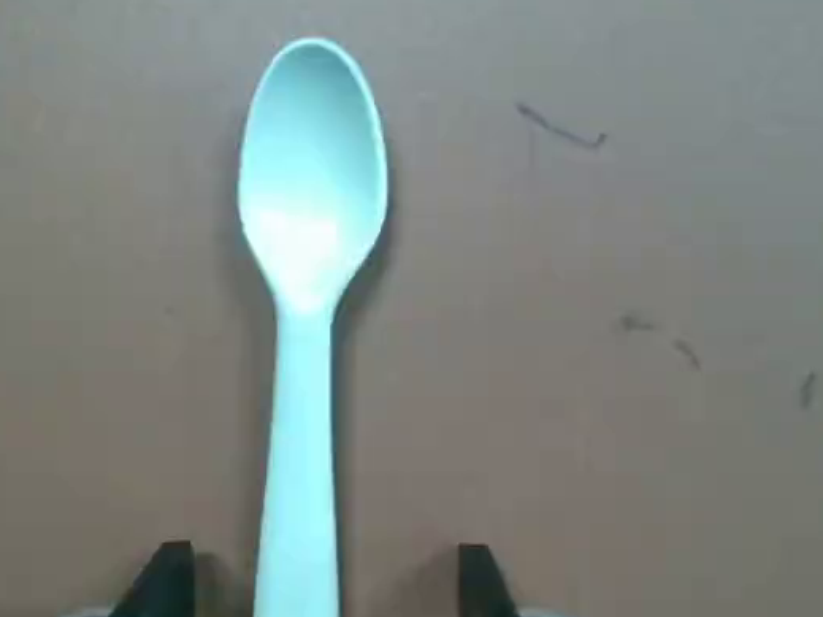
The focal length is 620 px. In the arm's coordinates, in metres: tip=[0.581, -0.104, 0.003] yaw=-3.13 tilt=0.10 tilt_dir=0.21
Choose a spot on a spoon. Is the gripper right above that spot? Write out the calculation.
Spoon: at (314, 148)
Spot straight below the gripper: (330, 563)
Offset right in the image: about 0.000 m
Offset up in the image: about 0.100 m
Image right, in the arm's axes = (cos(yaw), sin(yaw)) = (cos(-3.13), sin(-3.13)) = (-1.000, -0.012)
Image up, in the arm's axes = (-sin(yaw), cos(yaw)) = (0.012, -1.000)
Move = offset right * image right + offset up * image up = 0.000 * (-1.000, -0.012) + 0.100 * (0.012, -1.000) = (0.001, -0.100) m
New position = tip + move = (0.581, -0.104) + (0.001, -0.100) = (0.582, -0.204) m
Distance to move = sqrt(0.001^2 + (-0.100)^2) = 0.100 m
Lined up (within 0.02 m)? 0.100 >= 0.02, so no
